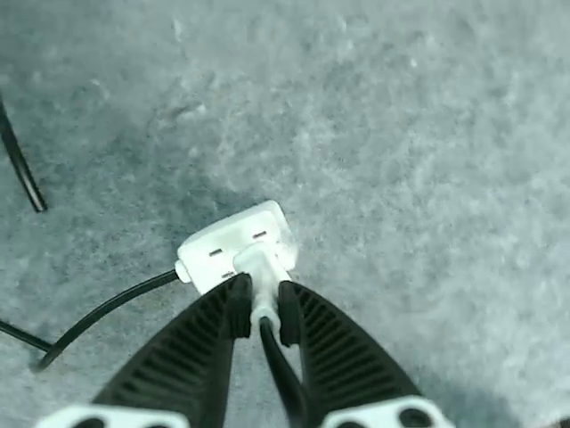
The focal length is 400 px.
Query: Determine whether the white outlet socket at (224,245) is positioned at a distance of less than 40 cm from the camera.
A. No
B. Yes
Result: B.
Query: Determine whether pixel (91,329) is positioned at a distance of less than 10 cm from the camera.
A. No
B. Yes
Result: A.
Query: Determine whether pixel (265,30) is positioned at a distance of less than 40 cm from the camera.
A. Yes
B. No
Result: A.
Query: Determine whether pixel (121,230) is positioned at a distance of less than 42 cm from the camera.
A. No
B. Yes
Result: B.
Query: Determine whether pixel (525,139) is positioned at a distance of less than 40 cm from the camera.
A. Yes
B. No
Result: A.
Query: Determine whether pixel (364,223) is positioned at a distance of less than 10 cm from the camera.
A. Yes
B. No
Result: B.
